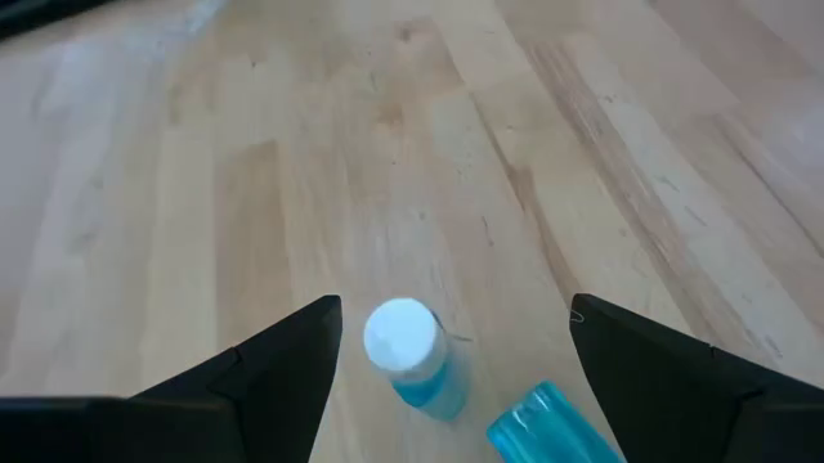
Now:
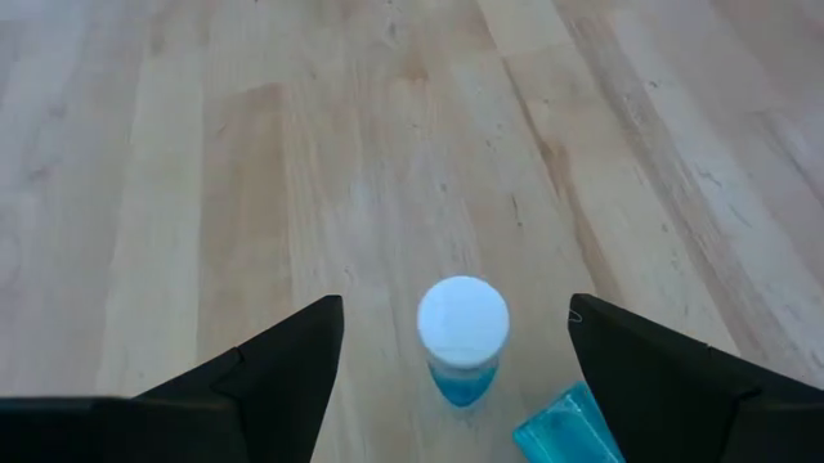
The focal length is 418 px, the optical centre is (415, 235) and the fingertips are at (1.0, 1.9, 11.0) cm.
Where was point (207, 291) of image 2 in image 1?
[225, 325]
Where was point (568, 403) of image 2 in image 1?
[535, 400]
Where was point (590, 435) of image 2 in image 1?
[559, 430]
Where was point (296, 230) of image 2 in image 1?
[296, 266]
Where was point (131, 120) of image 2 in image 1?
[155, 183]
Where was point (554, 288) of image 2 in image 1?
[523, 297]
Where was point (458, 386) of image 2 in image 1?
[413, 389]
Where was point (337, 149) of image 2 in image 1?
[328, 192]
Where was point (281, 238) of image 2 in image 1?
[284, 275]
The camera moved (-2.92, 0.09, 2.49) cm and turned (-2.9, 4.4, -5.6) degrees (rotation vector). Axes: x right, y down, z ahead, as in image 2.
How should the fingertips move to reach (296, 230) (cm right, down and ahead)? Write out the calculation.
Match in image 1: (296, 266)
Lens distortion: small
Without the rotation = (296, 266) rotated by (2.9, -4.4, 5.6) degrees = (259, 232)
Shift in x = 259 - 296 = -37 px
Pixels from centre = 259 - 415 = -156 px
Depth = (focal length * move right - pixels from centre * move ahead) / shift = (418 * (-2.92) - (-156) * 2.49) / (-37) = (-1220.56 - (-388.44)) / (-37) = -832.12 / (-37) = 22.5 cm
Right of the camera = (x - centre x) * depth / focal length = (296 - 415) * 22.5 / 418 = -6.4 cm
Down from the camera = (y - centre y) * depth / focal length = (230 - 235) * 22.5 / 418 = -0.3 cm
From the fingertips = (right, down, depth) - fingertips = (-6.4, -0.3, 22.5) - (1.0, 1.9, 11.0) = (-7.4, -2.2, 11.5) cm
Between the fingers? no
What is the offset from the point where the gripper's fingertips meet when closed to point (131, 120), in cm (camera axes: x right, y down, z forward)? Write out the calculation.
Match in image 1: (155, 183)
Lens distortion: small
Without the rotation = (155, 183) rotated by (2.9, -4.4, 5.6) degrees = (113, 130)
Shift in x = 113 - 131 = -18 px
Pixels from centre = 113 - 415 = -302 px
Depth = (focal length * move right - pixels from centre * move ahead) / shift = (418 * (-2.92) - (-302) * 2.49) / (-18) = (-1220.56 - (-751.98)) / (-18) = -468.58 / (-18) = 26.0 cm
Right of the camera ≈ -17.9 cm
Down from the camera ≈ -7.3 cm
From the fingertips = (right, down, depth) - fingertips = (-17.9, -7.3, 26.0) - (1.0, 1.9, 11.0) = (-18.9, -9.2, 15.0) cm
Between the fingers? no
